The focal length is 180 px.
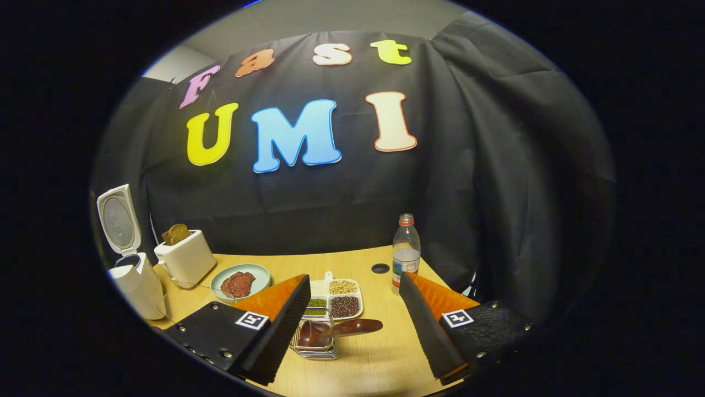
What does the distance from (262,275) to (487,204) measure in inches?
33.93

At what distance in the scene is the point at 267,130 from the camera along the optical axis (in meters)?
0.59

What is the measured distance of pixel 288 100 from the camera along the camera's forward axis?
58.1cm

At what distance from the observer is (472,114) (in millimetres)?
561

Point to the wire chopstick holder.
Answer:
(315, 352)

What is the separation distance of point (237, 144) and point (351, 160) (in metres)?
0.48

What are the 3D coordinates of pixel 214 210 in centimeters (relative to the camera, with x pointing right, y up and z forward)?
(-61.4, -4.1, 60.3)

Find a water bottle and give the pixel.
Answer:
(406, 251)

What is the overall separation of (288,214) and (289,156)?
24.6cm

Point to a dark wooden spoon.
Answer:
(344,328)

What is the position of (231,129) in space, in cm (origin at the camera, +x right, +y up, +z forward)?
(-52.5, 35.7, 56.4)

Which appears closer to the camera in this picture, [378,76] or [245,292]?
[245,292]

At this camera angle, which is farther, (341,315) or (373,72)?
(373,72)

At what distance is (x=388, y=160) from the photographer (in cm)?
65.1

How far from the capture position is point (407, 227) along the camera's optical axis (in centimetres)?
34.3

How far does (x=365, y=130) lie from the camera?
2.070 ft

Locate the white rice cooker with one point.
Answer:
[131, 282]

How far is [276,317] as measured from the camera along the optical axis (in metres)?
0.07

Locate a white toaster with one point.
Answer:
[184,257]

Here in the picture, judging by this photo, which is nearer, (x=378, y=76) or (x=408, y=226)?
(x=408, y=226)

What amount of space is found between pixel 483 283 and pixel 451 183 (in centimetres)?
52.9

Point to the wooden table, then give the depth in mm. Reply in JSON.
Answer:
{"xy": [380, 269], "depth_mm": 478}

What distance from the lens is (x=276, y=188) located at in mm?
624
